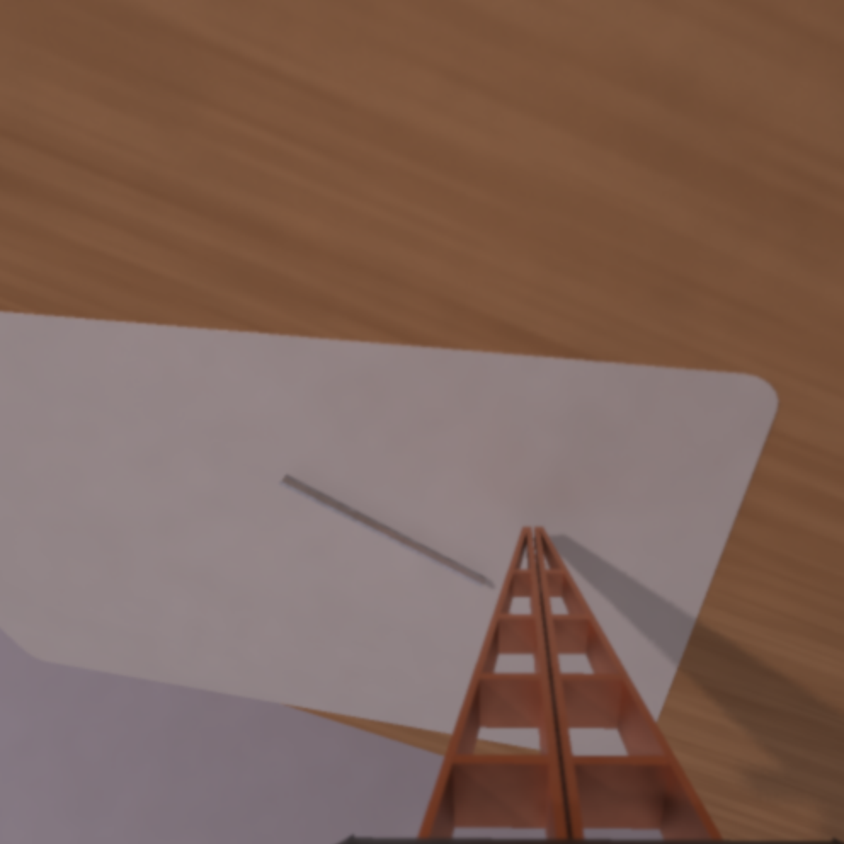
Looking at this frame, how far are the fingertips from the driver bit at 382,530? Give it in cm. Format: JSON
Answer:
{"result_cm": 5.0}
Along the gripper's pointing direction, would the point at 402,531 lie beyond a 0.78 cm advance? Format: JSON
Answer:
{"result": true}
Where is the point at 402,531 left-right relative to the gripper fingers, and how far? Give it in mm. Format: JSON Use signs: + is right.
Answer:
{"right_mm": -40}
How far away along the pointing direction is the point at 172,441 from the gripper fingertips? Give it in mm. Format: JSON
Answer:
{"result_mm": 19}
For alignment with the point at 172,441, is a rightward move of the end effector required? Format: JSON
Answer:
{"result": false}
